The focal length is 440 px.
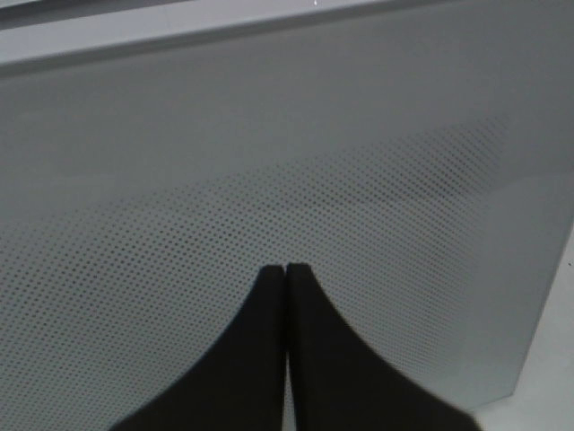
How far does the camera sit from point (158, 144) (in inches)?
5.99

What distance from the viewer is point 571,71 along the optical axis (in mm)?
173

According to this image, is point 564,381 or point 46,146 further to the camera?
point 564,381

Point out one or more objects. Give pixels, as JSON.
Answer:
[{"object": "microwave door", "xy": [296, 198]}]

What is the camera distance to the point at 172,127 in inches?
5.92

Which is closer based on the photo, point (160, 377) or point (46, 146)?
point (46, 146)

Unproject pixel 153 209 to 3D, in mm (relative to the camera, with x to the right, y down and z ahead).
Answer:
(-48, 5, 163)

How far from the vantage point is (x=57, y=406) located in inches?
7.68

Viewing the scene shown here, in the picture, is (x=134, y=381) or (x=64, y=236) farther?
(x=134, y=381)

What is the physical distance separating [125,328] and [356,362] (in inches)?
5.48

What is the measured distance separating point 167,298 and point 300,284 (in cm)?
9.8

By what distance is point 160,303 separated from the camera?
0.602ft

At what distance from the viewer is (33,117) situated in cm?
14.0

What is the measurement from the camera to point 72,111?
14.1 cm

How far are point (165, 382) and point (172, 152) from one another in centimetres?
11.4

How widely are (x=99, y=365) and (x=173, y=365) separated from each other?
31 millimetres

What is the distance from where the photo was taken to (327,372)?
0.071 meters

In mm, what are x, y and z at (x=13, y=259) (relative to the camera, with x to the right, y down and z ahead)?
(-97, 23, 160)
